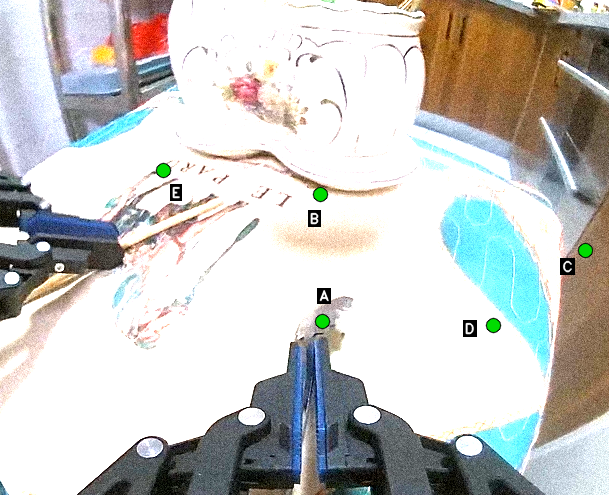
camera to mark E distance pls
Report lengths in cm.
22.7
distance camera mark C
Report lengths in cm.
42.6
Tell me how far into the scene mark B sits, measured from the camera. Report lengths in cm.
20.9
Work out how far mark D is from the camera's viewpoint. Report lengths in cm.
13.8
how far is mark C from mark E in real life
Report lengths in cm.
63.9
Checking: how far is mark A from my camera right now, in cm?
13.3
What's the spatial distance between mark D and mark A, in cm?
8.5
